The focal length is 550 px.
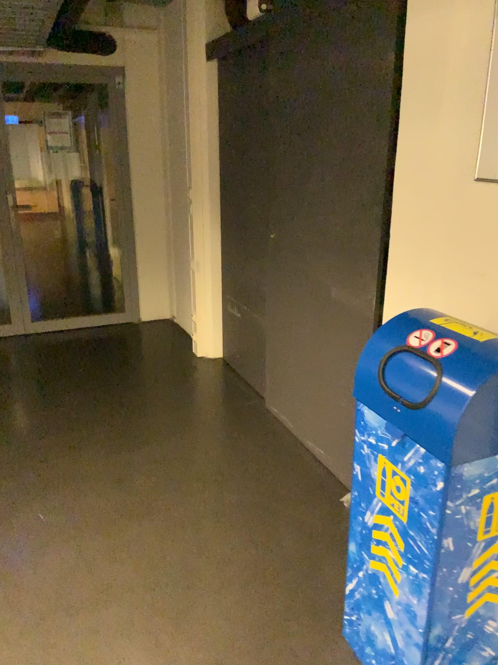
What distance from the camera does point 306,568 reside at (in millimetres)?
2070

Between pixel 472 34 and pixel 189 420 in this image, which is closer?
pixel 472 34

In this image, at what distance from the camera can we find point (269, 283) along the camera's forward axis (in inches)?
123

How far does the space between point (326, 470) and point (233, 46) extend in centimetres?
241

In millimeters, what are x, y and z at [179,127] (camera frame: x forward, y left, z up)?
(4145, 518, 1484)

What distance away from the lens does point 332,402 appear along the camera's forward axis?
2.58 metres

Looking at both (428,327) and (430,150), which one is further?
(430,150)

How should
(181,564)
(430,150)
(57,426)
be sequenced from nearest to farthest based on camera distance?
(430,150) < (181,564) < (57,426)

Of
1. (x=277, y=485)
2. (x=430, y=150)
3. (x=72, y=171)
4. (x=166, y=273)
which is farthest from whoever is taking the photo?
(x=166, y=273)

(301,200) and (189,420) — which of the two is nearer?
(301,200)

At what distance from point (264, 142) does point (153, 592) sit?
7.30ft

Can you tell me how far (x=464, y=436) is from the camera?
3.86 feet

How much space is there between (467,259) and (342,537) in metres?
1.23

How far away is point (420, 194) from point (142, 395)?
7.60ft

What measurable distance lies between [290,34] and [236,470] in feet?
6.77

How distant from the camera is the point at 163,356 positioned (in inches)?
166

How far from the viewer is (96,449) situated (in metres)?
2.89

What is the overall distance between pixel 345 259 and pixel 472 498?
1.30 meters

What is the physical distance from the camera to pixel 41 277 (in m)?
4.67

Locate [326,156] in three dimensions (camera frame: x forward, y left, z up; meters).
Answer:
(2.36, -0.34, 0.72)

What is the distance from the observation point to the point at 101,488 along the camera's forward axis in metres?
2.56

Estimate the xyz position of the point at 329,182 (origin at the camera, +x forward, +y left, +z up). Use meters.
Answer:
(2.37, -0.35, 0.62)

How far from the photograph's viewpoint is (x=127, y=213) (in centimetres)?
473
